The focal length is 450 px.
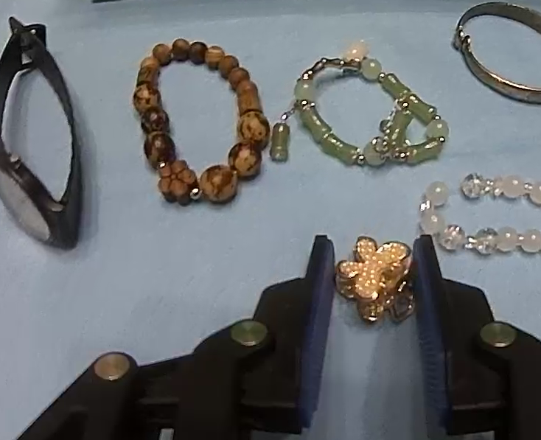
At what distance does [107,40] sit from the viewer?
18.2 centimetres

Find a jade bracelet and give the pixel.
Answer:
(371, 123)

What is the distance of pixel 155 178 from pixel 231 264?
40 mm

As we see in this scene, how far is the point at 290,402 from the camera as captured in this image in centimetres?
6.8

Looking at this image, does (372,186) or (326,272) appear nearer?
(326,272)

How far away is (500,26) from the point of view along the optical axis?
6.97 inches

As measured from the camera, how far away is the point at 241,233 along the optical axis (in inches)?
5.52

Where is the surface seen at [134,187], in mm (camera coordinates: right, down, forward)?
(-46, -9, 149)

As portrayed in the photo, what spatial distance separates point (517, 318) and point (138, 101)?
147 mm

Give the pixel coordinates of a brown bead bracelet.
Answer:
[200,123]

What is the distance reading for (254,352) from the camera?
0.255ft

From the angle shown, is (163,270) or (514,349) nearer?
(514,349)

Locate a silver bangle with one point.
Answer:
[518, 63]

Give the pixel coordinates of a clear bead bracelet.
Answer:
(504,215)

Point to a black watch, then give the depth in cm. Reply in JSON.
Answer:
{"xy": [31, 145], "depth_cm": 15.9}

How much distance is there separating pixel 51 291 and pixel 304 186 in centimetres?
9.1

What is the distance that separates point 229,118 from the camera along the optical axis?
15.9 cm

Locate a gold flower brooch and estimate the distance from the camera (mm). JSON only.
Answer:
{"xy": [374, 277], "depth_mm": 123}

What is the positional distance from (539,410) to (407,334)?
70 millimetres

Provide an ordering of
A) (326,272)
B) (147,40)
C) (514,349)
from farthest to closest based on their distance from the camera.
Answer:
1. (147,40)
2. (326,272)
3. (514,349)

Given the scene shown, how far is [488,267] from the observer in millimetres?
130

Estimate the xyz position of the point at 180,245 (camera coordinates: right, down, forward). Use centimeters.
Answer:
(-2.8, 0.9, 14.0)

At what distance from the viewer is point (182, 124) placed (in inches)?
6.27
